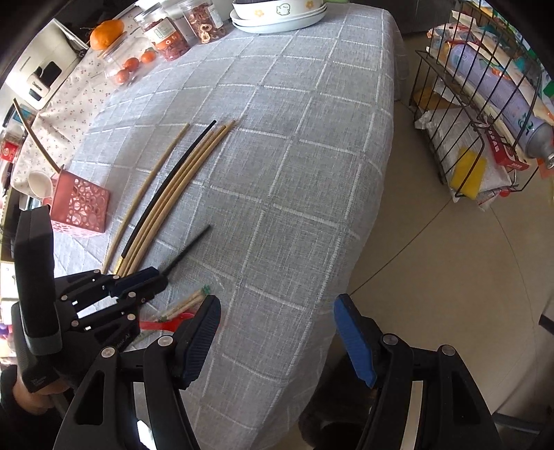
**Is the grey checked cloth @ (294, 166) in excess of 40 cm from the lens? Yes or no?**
no

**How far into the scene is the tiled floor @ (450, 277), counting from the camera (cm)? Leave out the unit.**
36.8

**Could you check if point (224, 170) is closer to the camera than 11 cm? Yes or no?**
no

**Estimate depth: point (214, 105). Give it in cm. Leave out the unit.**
21.8

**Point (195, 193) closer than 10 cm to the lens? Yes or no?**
no

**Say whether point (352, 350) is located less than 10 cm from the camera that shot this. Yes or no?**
yes

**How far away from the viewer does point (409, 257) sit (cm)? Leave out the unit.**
39.5

